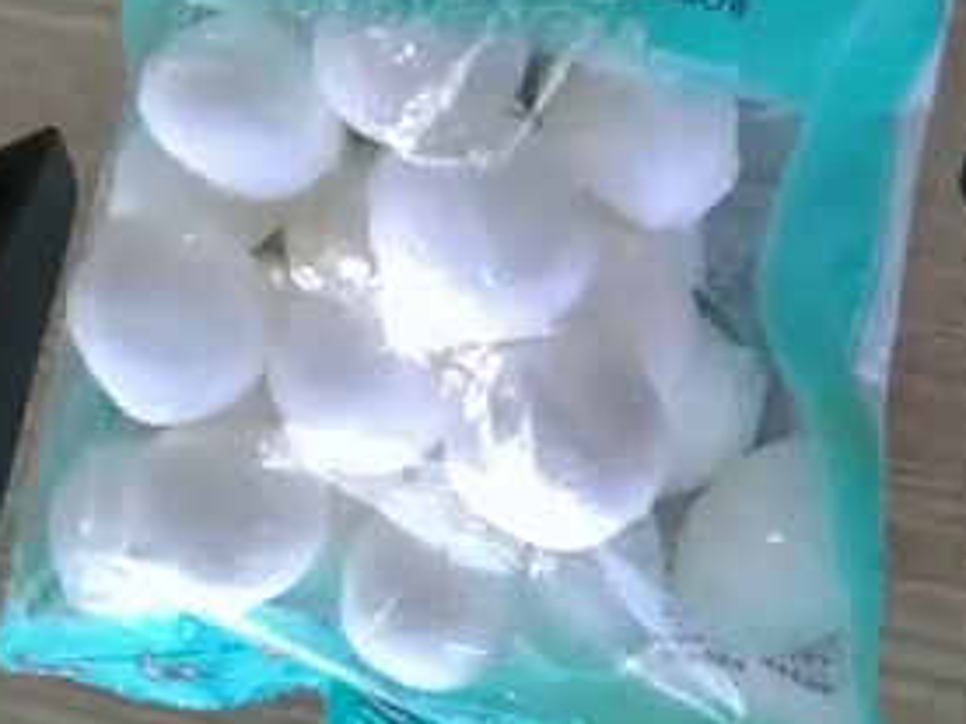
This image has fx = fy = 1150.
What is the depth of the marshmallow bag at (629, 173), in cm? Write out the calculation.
Real span ≈ 9.9 cm
Edge pixels: (132, 93), (906, 218)
Span in the image = sqrt((906 - 132)^2 + (218 - 93)^2) = 784 px
Distance from the camera = focal length * real span / span in the image = 1150 * 9.9 / 784 = 14.5 cm
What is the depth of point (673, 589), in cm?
14.3
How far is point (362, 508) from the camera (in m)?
0.146
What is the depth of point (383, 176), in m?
0.139
